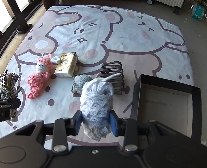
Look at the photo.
Comparing the cartoon bear cloth seen at (110, 35) with the yellow tissue pack seen at (66, 64), the nearer to the camera is the yellow tissue pack.
Along the camera's viewing axis, the black box seen at (138, 94) is 10.8 inches out.
The distance separating the black box seen at (138, 94) and pixel (81, 53) is roughly 9.1 inches.
The straight-line distance between the yellow tissue pack seen at (66, 64) and the pink crocheted doll seen at (40, 76) is 3.4 inches.
The range from the camera to pixel (43, 151) is 1.9 inches.
Taking depth into account, pixel (43, 151) and the cartoon bear cloth seen at (110, 35) are 17.5 inches apart.
From the viewpoint of this photo, pixel (14, 33) is 21.3 inches away.
